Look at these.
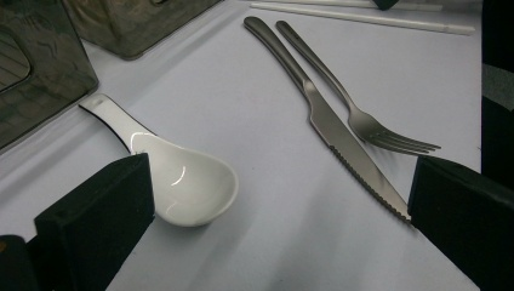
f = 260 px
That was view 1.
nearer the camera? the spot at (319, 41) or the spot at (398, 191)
spot at (398, 191)
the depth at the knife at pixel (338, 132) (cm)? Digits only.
18.5
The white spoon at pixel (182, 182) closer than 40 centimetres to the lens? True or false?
True.
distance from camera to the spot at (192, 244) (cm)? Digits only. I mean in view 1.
13.5
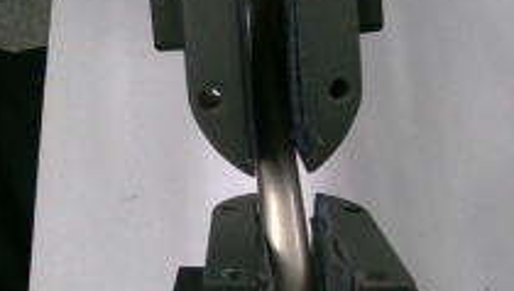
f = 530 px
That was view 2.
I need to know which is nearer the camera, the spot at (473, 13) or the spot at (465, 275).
spot at (465, 275)
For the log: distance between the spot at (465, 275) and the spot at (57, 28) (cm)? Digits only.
16.8
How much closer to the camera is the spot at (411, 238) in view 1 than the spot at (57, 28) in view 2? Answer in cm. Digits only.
5.9
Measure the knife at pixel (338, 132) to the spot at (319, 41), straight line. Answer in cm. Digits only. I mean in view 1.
11.7
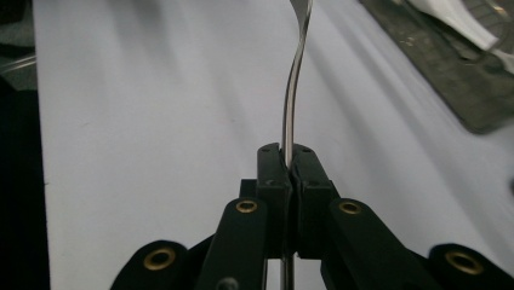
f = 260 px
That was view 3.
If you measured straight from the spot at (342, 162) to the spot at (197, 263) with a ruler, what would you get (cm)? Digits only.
12.4
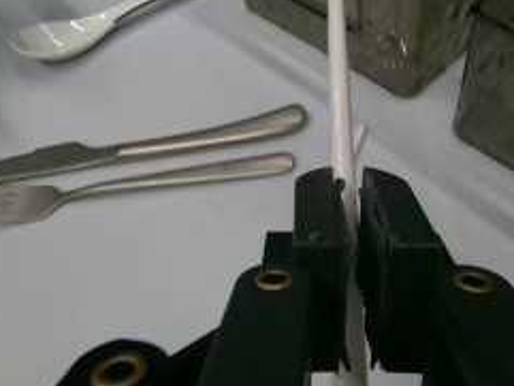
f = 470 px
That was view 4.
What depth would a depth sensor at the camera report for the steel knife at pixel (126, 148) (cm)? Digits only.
27.4
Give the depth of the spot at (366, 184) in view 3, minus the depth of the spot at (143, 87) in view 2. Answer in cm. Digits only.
-3.2
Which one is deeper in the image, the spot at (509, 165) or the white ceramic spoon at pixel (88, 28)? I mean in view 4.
white ceramic spoon at pixel (88, 28)
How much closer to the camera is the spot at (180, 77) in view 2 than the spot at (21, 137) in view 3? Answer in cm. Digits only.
6.7
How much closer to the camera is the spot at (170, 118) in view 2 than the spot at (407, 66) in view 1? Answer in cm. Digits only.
6.4
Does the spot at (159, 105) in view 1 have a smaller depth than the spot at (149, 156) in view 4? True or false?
True.
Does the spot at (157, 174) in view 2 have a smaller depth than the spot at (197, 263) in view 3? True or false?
False.
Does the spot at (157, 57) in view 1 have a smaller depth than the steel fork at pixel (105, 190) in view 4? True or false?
True.
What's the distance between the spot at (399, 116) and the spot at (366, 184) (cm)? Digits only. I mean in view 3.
5.3
